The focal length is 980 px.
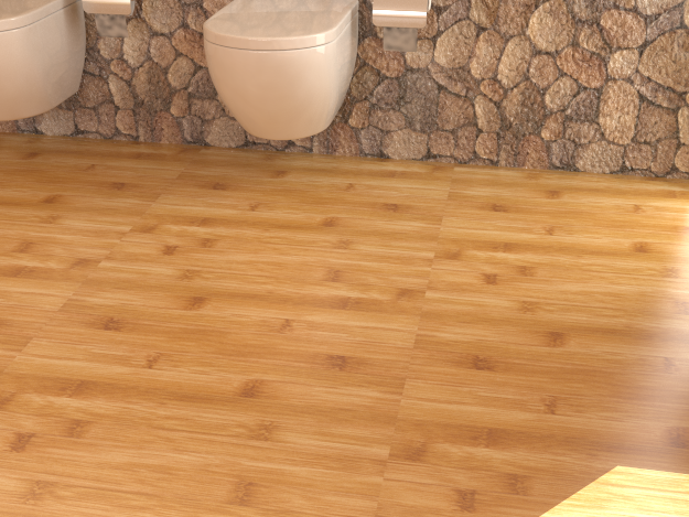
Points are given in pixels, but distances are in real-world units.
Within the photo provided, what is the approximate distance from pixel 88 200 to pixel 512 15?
4.42ft

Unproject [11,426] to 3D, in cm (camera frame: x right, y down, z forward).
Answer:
(-64, 32, 187)

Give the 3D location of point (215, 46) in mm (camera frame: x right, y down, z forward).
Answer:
(-339, -556, 2569)

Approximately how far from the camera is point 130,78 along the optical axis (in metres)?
3.17

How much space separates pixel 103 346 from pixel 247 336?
1.04 feet

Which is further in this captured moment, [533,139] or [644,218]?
[533,139]

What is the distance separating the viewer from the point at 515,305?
2.31 metres

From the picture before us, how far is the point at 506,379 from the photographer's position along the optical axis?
203cm

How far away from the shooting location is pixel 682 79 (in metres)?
2.86

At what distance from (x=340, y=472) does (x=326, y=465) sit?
3 cm

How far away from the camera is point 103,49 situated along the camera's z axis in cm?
314

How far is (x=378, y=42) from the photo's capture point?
2.97 metres

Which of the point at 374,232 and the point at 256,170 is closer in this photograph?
the point at 374,232

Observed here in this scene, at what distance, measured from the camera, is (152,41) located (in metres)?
3.10

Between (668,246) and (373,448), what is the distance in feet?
3.87

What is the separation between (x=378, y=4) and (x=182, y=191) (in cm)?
79

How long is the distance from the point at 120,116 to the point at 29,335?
124 cm

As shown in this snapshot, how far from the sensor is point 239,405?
6.36 feet

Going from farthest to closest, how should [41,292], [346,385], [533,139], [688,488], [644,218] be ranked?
1. [533,139]
2. [644,218]
3. [41,292]
4. [346,385]
5. [688,488]

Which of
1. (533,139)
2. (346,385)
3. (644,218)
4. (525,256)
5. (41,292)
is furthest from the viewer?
(533,139)

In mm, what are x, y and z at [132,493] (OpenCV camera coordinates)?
(-370, 411, 1698)

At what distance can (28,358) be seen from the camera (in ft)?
6.83

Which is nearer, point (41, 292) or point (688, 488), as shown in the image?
point (688, 488)
